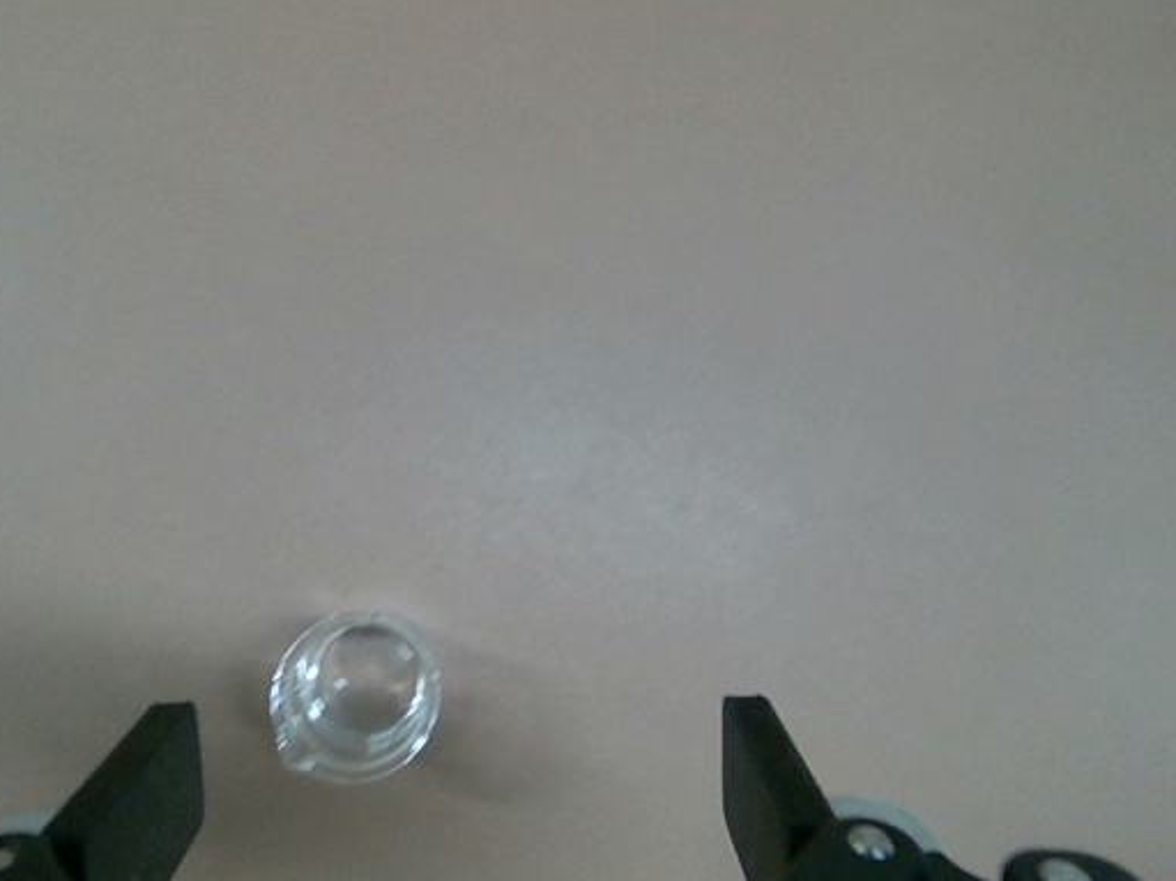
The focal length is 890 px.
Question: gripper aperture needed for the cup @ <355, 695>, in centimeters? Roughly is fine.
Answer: Around 6cm, I'd say.

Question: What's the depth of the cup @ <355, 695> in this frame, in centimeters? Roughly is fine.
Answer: Somewhere near 32cm.

